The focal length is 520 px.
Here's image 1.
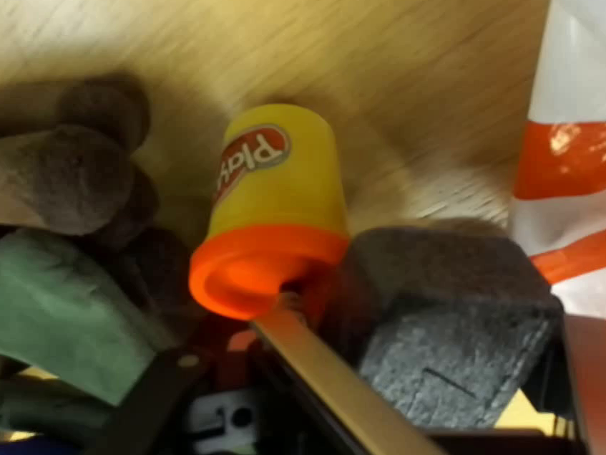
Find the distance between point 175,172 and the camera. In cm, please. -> 20.0 cm
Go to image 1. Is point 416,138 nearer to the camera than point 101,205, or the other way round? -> point 101,205
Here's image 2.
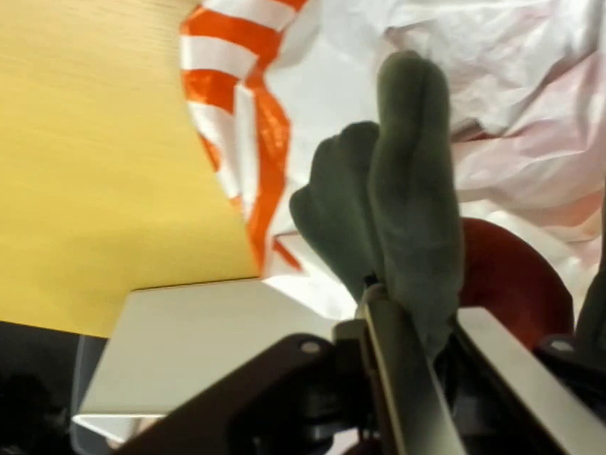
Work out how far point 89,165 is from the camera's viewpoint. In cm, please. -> 47.0 cm
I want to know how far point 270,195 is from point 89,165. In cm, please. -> 22.7 cm
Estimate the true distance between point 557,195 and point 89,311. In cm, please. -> 61.0 cm
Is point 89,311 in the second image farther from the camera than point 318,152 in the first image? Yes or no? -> yes
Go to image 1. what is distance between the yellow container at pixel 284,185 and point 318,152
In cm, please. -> 1.9 cm
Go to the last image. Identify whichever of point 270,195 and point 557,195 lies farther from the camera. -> point 557,195
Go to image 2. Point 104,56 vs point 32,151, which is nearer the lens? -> point 104,56
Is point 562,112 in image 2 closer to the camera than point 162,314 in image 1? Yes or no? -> no
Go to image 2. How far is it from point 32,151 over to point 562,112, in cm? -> 42.3 cm
